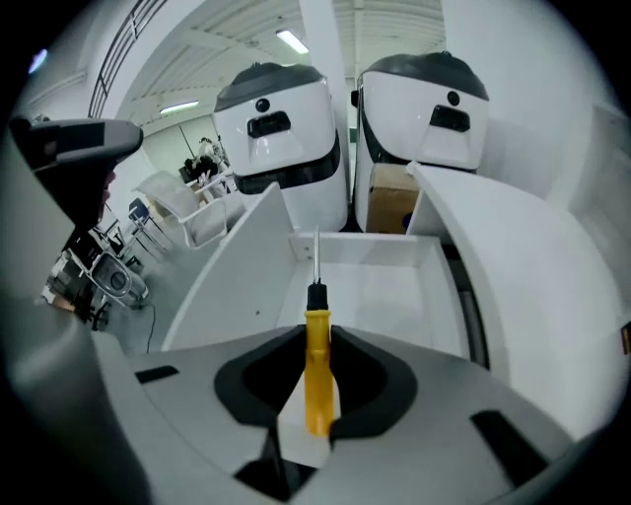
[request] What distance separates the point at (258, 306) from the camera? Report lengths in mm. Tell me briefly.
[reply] Around 215 mm.
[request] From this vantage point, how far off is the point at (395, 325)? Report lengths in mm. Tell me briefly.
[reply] Looks like 233 mm.
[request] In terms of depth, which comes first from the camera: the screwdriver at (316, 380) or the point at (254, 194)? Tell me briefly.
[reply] The screwdriver at (316, 380), it seems.
